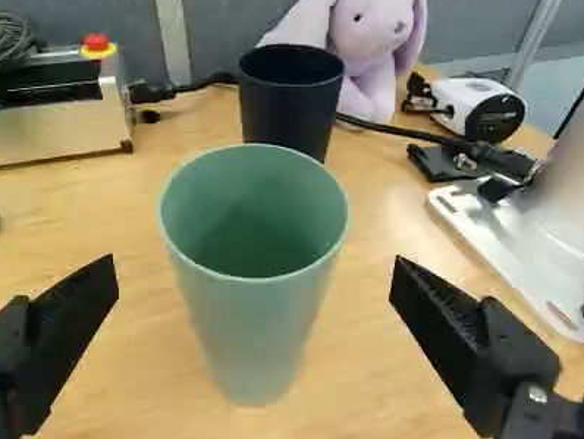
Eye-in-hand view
1. in the picture how much farther away pixel (125, 407) is than the green cup seen at (257, 304)
[centimeters]
around 10.2cm
2. in the picture how much farther away the purple plush rabbit seen at (370, 24) is than the dark cup seen at (289, 96)
[centimeters]
around 17.1cm
3. in the picture how much farther away pixel (238, 13) is than pixel (404, 427)
[centimeters]
around 29.1cm
4. in the picture how much farther away pixel (546, 12) is than pixel (99, 395)
[centimeters]
around 58.1cm
5. in the picture how much farther away pixel (502, 35) is than pixel (60, 173)
[centimeters]
around 44.8cm
